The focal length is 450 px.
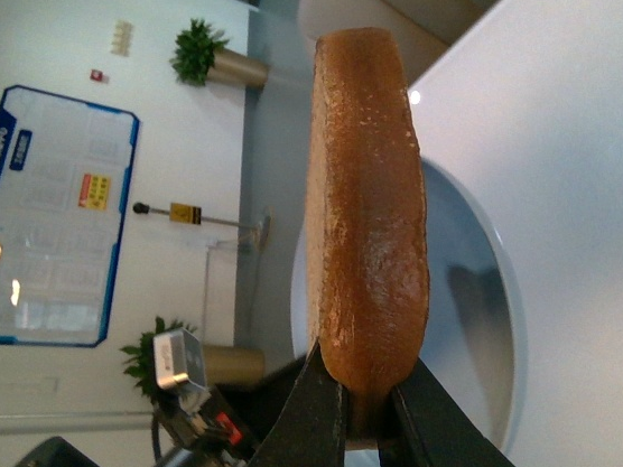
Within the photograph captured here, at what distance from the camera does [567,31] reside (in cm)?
52.2

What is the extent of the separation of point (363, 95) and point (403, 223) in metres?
0.03

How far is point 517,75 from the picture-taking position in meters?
0.58

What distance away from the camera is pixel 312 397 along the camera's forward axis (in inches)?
2.88

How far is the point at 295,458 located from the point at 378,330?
0.082ft

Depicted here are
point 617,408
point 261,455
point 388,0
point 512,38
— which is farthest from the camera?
point 388,0

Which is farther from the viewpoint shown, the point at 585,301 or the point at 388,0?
the point at 388,0

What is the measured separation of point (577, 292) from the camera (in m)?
0.46

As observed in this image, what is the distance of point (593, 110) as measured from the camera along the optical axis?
477 mm

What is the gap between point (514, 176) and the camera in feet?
1.83

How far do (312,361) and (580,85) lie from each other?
0.55m

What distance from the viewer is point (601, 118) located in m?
0.47

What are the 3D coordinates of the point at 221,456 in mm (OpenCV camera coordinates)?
(-57, 142, 286)

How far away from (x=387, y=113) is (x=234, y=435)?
0.25m

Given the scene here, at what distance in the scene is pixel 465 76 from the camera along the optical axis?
672mm

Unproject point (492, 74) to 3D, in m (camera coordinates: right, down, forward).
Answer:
(0.256, -0.225, 0.621)

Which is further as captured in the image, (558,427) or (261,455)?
(558,427)
